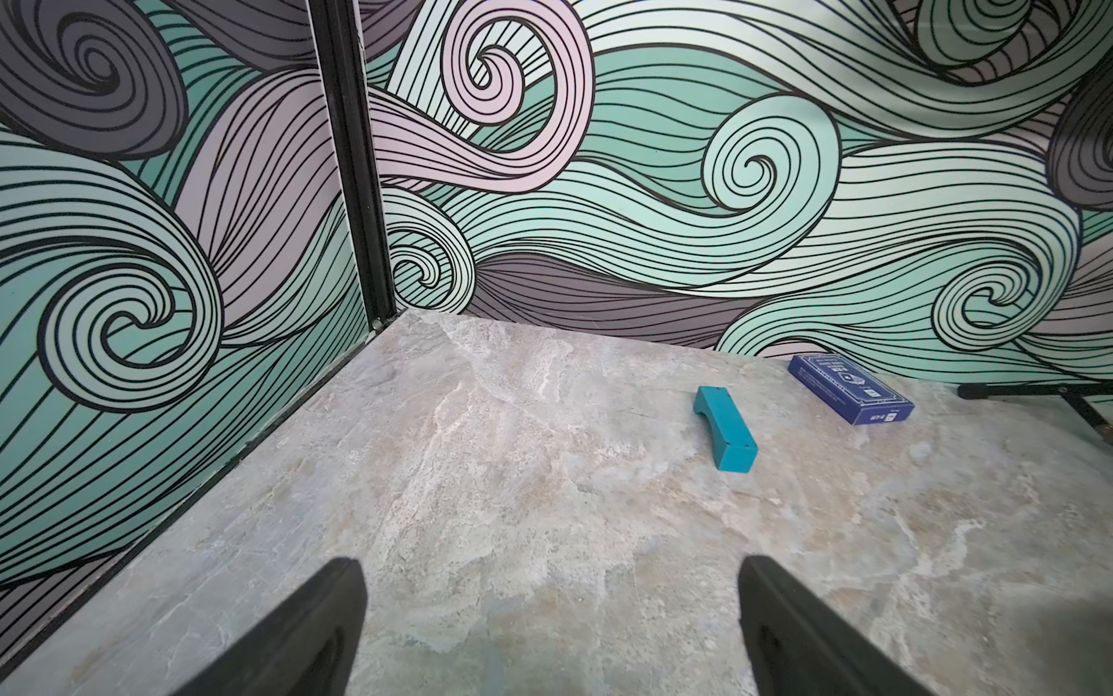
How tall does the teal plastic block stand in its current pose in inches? 1.0 inches
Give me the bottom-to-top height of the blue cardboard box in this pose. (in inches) 0.8 inches
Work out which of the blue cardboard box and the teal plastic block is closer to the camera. the teal plastic block
